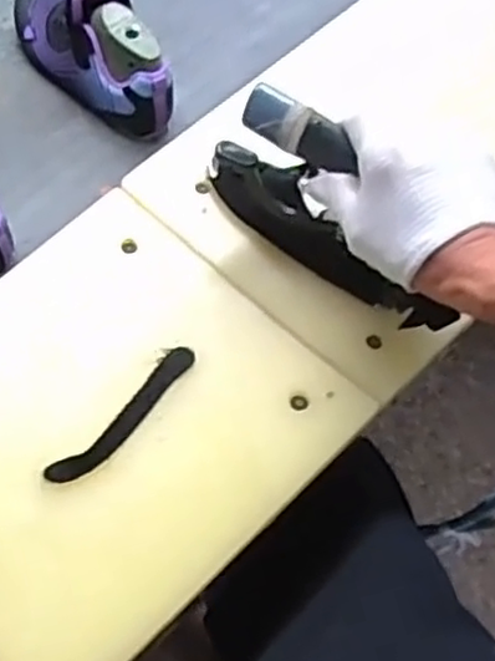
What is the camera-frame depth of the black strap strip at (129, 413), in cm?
55.7
